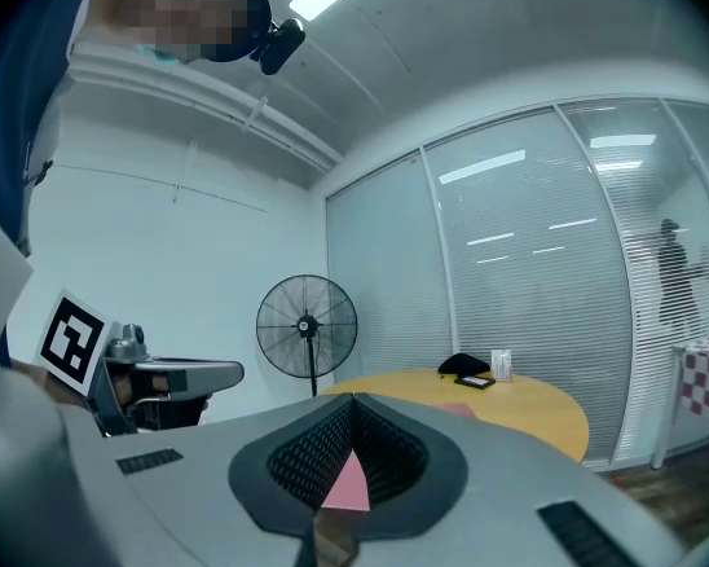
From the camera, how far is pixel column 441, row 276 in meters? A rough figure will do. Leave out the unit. 1.2
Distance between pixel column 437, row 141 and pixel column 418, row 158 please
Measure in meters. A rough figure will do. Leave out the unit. 0.2
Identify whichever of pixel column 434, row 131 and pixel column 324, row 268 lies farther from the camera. pixel column 324, row 268
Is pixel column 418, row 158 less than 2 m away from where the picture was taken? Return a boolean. True
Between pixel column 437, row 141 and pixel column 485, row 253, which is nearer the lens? pixel column 485, row 253
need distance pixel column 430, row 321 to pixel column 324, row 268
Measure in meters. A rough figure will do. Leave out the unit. 1.1
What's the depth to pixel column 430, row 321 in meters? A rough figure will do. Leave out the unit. 1.2
